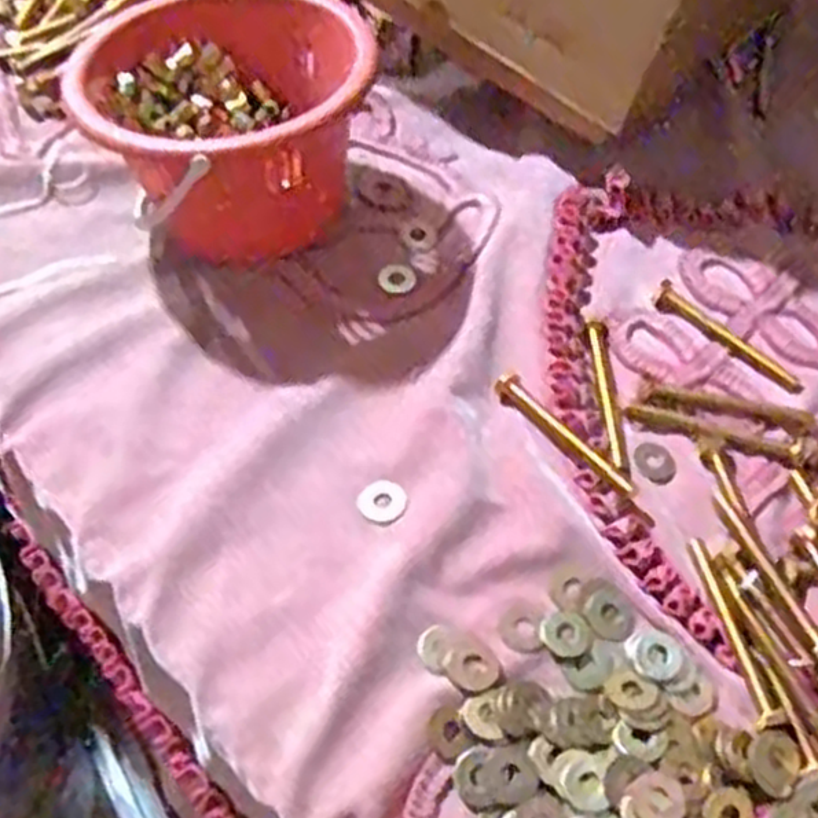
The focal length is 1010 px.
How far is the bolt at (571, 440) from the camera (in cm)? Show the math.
Opposite edges: (499, 378), (628, 498)
Real span ~ 10.0 cm
Span in pixels = sqrt((628 - 499)**2 + (498 - 378)**2) = 176 px
Distance = focal length * real span / span in pixels = 1010 * 10.0 / 176 = 57.4 cm
